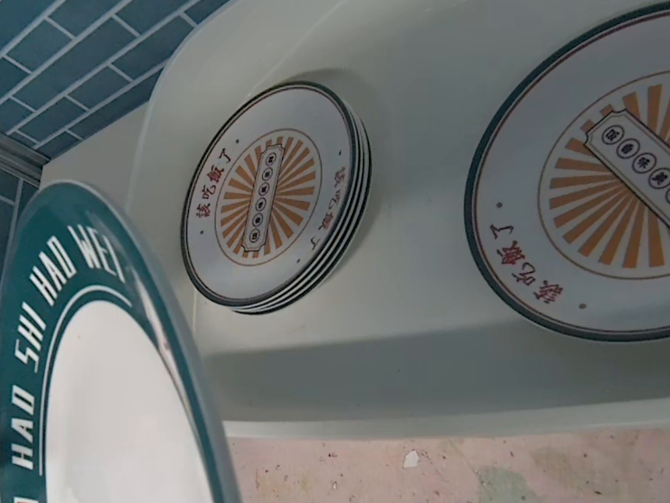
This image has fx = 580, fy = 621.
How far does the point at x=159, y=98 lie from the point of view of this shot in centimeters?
50.4

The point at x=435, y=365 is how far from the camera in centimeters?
38.5

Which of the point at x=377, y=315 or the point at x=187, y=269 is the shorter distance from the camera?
point at x=377, y=315

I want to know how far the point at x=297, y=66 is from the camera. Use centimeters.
52.7

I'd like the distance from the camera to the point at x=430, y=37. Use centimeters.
47.6

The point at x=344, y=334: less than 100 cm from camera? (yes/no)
Yes

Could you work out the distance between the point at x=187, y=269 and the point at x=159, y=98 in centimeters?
13.8

